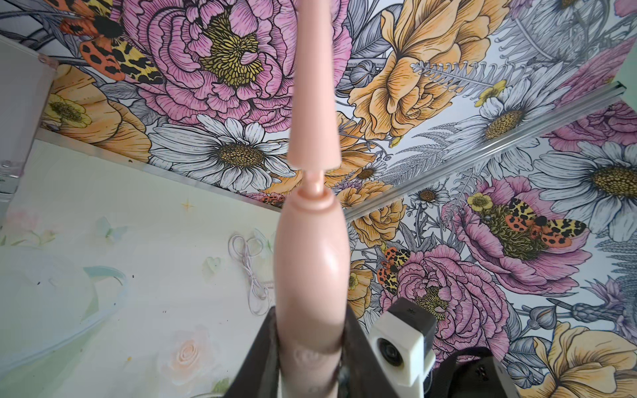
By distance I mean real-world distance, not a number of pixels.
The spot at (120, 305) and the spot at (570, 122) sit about 112.3 centimetres from each other.
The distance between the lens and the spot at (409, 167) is 75.6 centimetres.
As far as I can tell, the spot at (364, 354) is 6.1 centimetres from the camera.
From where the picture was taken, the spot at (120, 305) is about 34.8 centimetres away.
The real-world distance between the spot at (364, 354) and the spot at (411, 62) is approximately 48.2 centimetres.
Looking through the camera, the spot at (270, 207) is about 76.2 centimetres away.
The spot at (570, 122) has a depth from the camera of 62.9 centimetres.
